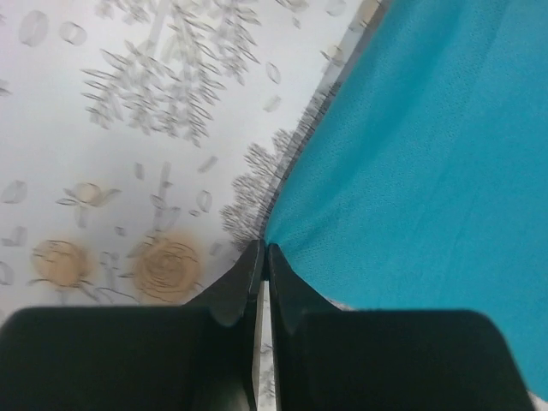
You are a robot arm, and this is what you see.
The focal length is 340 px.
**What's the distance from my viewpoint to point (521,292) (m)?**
0.192 m

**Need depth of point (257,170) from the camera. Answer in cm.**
14.4 cm

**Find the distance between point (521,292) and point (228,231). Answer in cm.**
17.4 cm

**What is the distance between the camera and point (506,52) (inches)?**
6.2 in

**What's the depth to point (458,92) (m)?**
0.156 m

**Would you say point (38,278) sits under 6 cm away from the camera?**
nope

